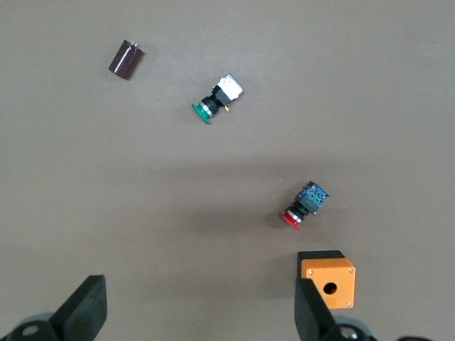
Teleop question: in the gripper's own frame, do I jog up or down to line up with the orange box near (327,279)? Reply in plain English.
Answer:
Go down.
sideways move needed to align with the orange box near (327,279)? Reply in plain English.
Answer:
Close to 177 millimetres right.
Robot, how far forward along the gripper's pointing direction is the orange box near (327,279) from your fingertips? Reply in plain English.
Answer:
325 millimetres.
